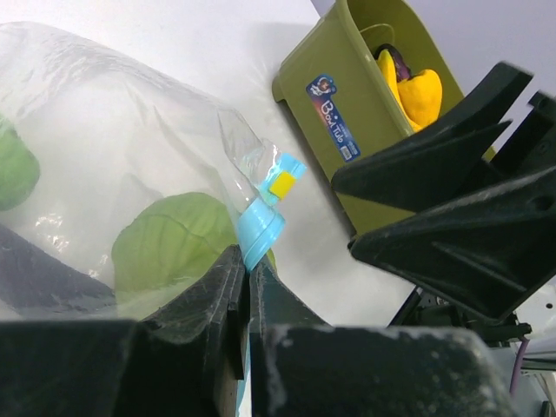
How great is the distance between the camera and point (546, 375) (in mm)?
901

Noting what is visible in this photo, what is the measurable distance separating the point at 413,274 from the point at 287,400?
0.582 ft

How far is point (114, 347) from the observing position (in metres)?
0.032

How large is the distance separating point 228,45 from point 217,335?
533 millimetres

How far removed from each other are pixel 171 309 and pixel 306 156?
464 mm

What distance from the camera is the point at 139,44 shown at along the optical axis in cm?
45.0

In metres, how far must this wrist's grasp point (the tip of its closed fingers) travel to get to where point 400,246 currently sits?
0.079

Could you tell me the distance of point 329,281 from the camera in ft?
1.571

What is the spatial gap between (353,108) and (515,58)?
0.368 m

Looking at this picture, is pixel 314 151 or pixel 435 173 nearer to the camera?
pixel 435 173

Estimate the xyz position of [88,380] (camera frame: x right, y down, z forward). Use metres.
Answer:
(-0.016, 0.014, 0.030)

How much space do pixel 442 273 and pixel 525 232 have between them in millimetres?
41

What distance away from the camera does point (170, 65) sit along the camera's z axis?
0.466 metres

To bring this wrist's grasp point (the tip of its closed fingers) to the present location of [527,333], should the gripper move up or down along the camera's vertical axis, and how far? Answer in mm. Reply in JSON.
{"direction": "down", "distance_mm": 137}

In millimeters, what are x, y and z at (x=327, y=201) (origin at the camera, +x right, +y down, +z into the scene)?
(68, -9, 528)

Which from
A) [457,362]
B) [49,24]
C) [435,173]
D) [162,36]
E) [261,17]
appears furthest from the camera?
[261,17]

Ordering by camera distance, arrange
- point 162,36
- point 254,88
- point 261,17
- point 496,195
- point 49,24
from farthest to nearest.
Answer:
1. point 261,17
2. point 254,88
3. point 162,36
4. point 49,24
5. point 496,195

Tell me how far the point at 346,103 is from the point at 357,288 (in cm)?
24.0

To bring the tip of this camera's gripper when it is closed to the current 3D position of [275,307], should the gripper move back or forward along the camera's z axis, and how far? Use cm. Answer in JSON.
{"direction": "back", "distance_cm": 6.2}

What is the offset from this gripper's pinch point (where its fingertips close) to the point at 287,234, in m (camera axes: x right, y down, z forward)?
(0.023, 0.013, 0.315)

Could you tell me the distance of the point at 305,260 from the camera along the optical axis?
0.465 metres

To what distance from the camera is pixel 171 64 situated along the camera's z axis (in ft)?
1.532

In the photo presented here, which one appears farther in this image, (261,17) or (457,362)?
(261,17)

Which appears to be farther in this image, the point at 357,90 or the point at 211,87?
the point at 211,87

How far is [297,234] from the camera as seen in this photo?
0.472m

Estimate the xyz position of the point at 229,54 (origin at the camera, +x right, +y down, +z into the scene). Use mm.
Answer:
(-68, -217, 528)

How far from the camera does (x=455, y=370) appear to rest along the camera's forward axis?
0.032m
